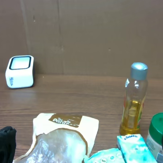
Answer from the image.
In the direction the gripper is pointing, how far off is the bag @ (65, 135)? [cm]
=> 14.5 cm
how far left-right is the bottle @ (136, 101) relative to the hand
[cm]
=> right 8.5 cm
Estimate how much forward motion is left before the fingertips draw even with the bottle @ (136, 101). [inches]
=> 6.8 in
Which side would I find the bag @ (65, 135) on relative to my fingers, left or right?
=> left
